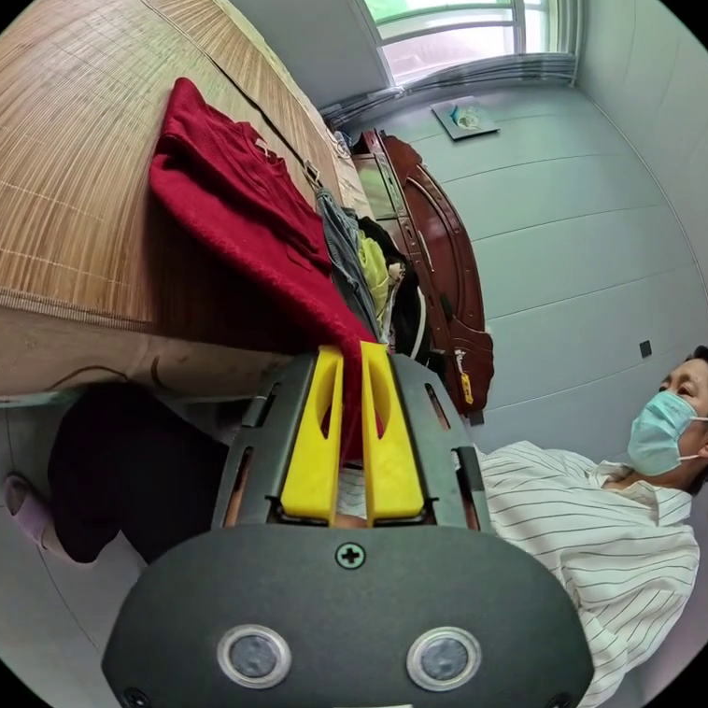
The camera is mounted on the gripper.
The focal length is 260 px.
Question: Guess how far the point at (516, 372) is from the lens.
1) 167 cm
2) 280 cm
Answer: 1) 167 cm

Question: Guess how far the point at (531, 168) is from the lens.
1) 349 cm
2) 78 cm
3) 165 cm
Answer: 3) 165 cm

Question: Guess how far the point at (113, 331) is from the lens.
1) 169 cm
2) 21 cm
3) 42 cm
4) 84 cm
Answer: 2) 21 cm

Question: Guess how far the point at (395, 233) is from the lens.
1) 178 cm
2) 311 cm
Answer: 1) 178 cm

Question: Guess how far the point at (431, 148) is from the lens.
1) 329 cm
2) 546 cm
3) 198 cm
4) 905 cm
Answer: 3) 198 cm

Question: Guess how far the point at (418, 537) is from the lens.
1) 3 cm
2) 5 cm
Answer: 2) 5 cm

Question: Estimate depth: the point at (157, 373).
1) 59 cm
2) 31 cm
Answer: 2) 31 cm

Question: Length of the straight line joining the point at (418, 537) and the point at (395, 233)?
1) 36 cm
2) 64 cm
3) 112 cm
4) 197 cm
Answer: 4) 197 cm

